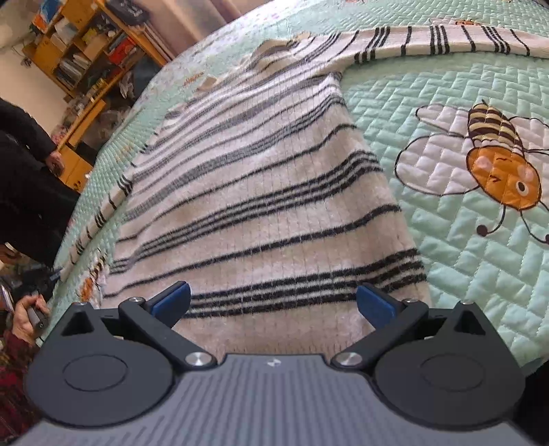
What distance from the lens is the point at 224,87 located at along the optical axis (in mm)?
451

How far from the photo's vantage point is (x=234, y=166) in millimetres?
276

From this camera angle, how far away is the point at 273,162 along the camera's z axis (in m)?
0.246

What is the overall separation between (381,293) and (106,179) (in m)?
0.778

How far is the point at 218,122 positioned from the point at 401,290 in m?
0.340

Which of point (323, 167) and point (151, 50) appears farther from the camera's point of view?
point (151, 50)

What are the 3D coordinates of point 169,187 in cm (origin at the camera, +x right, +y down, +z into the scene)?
(-14.5, -4.8, 33.2)

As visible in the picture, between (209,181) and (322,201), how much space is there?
145 mm

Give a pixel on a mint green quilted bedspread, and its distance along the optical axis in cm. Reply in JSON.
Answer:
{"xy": [460, 240], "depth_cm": 13.4}

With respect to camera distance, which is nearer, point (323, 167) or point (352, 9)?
point (323, 167)

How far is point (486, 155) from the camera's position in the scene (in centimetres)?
14.5

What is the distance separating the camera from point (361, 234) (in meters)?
0.169

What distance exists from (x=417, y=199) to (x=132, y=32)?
93.63 inches

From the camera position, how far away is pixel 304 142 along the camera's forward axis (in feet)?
0.780

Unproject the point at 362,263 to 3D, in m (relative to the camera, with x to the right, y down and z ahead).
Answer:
(0.057, 0.027, 0.159)

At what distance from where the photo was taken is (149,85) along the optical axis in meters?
1.207

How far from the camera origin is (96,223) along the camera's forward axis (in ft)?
1.545

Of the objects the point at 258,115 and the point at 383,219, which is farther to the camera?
the point at 258,115
